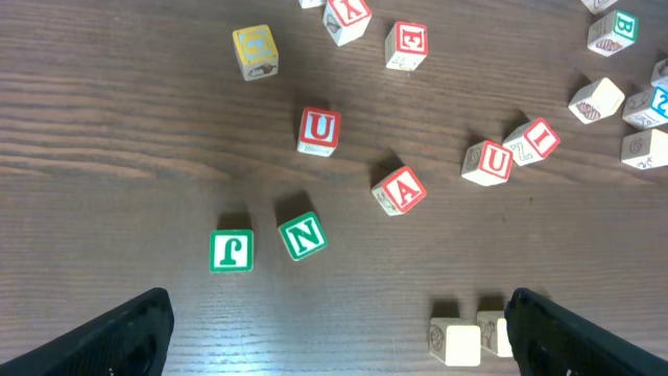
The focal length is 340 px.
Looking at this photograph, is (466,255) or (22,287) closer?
(22,287)

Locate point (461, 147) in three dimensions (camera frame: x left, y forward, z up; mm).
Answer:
(-123, 332, 40)

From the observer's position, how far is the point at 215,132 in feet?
0.95

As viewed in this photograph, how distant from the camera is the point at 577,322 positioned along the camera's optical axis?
0.07 m

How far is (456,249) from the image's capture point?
0.32 m

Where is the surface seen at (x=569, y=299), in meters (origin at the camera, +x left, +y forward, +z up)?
(-0.230, 0.331, -0.109)

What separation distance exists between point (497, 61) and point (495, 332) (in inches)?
10.53

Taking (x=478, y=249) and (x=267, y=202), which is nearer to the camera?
(x=267, y=202)

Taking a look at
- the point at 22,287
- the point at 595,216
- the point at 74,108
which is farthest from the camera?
the point at 595,216

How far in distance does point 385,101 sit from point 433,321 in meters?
0.20

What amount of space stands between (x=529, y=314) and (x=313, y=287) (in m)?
0.22

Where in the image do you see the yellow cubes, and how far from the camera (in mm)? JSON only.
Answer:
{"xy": [457, 343], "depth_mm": 270}

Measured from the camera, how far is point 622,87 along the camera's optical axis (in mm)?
382

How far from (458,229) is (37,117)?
0.37m

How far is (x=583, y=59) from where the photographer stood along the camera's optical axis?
377mm

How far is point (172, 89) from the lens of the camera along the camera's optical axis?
288 millimetres

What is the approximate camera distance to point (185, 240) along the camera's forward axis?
0.27m

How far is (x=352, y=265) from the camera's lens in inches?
11.61
